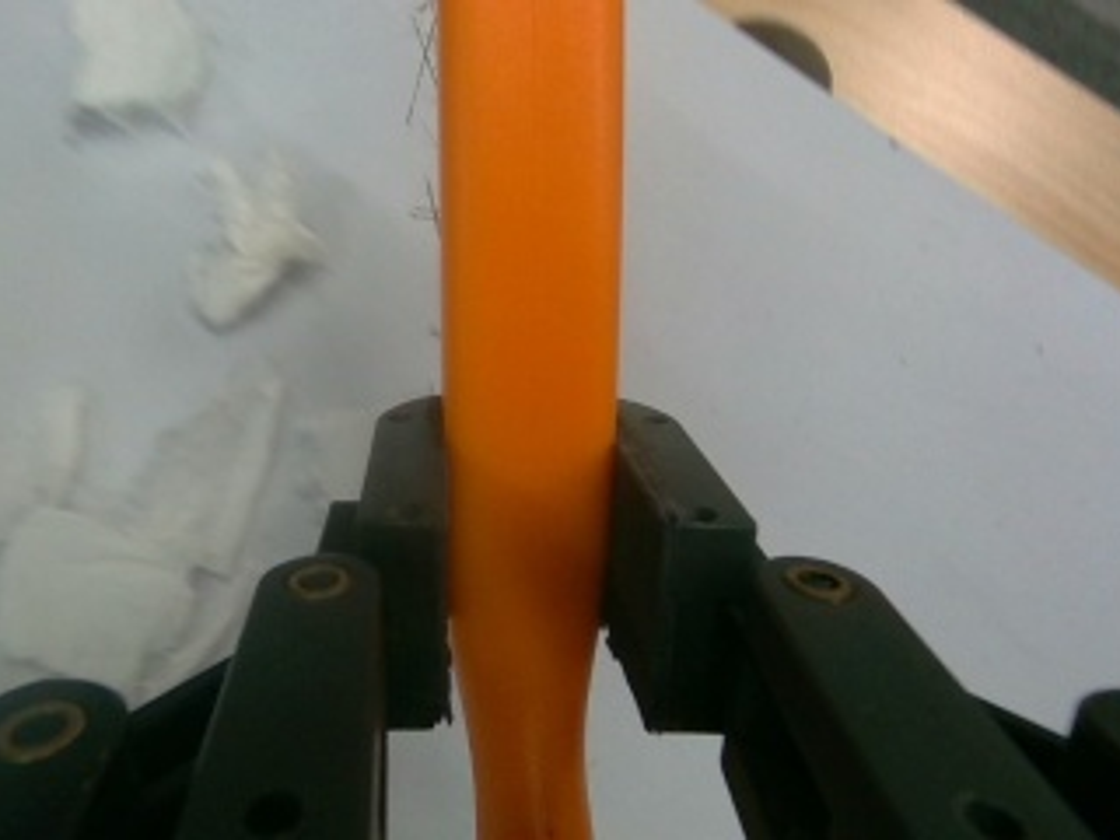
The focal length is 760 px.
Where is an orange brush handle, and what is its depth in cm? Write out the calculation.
Pixel: (530, 50)
Endpoints: (446, 420), (614, 420)
Apparent size = 614 - 446 = 168 px
Actual size ≈ 2.0 cm
Depth = focal length × actual size / apparent size = 760 × 2.0 / 168 = 9.0 cm
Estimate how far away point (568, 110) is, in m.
0.08
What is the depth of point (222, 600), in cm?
19.6
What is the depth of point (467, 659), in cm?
9.7
